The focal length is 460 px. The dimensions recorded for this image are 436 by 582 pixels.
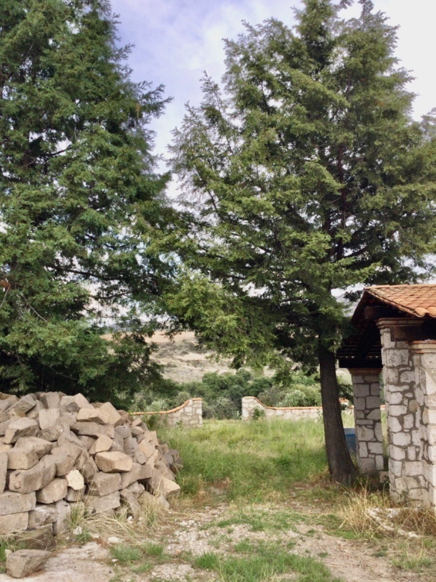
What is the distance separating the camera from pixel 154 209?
30.8ft

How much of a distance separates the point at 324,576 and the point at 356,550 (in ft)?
3.84

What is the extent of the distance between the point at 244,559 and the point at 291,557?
56cm

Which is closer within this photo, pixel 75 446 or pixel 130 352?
pixel 75 446

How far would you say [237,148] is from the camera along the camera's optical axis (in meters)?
9.50

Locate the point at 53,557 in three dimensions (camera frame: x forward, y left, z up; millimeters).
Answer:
(5152, 1861, -3018)

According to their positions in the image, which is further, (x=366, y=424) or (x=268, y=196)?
(x=366, y=424)

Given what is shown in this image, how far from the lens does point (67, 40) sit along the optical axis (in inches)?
357

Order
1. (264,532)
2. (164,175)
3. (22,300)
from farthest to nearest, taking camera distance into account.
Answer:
(164,175), (22,300), (264,532)

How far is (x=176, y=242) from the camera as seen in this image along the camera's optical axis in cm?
877

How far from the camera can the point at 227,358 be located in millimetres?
8430

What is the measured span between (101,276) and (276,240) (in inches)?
152

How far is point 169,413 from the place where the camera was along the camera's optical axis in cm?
1728

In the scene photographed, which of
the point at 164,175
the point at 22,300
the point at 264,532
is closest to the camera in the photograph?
the point at 264,532

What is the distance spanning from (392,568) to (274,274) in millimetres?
5087

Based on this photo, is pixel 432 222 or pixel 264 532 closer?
pixel 264 532

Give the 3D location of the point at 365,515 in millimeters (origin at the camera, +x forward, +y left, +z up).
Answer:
(6480, -2099, -3189)

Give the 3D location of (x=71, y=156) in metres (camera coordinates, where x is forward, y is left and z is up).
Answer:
(8.99, 2.89, 2.65)

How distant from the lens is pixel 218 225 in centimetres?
874

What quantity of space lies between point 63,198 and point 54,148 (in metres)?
1.58

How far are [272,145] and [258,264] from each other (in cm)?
255

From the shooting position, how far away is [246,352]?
27.0ft

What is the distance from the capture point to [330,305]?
8328mm
